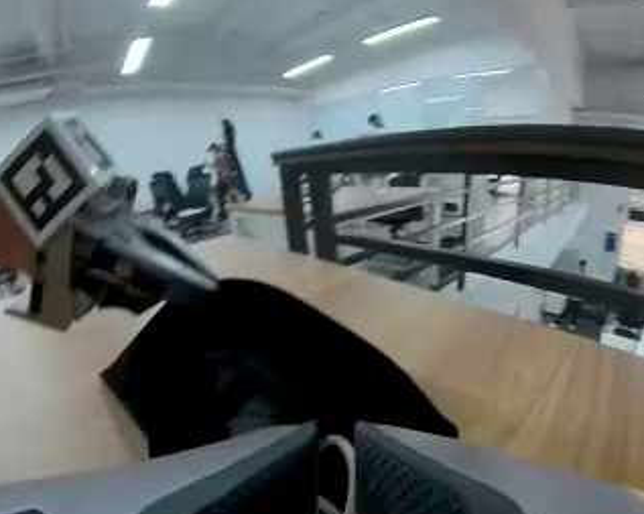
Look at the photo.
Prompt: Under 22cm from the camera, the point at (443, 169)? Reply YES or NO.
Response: NO

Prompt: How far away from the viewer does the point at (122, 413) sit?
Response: Close to 27.7cm.

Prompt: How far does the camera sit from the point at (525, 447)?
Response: The point at (525, 447) sits about 19.1cm away.

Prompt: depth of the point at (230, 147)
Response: Approximately 382.2cm.

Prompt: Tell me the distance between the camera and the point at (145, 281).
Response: 21.6cm or so.

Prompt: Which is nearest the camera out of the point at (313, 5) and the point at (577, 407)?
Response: The point at (577, 407) sits closer.

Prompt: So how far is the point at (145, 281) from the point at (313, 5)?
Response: roughly 576.7cm

